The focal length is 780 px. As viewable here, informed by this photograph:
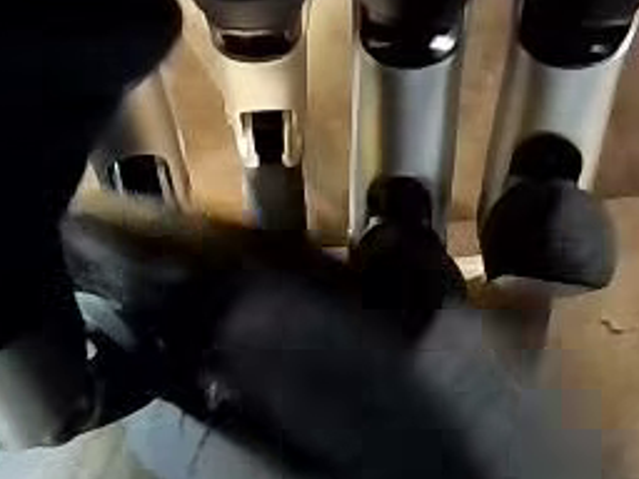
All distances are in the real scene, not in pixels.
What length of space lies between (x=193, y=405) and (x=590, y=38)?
8.3 cm

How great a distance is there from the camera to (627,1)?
97 millimetres

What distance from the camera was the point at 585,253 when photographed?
11.5cm

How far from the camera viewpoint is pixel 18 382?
0.298 feet

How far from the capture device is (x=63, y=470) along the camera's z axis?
0.164 m

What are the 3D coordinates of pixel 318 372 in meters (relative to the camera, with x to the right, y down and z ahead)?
(0.000, 0.022, 0.128)

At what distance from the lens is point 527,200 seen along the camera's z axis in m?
0.119

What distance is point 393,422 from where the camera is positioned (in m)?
0.123

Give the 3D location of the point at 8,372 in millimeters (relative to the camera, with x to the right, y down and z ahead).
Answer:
(-35, 15, 89)

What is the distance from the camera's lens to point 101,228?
0.139 meters

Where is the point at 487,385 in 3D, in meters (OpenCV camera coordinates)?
(0.027, 0.023, 0.123)

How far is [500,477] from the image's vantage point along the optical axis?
0.119 meters

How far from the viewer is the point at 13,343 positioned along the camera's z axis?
8.6 centimetres
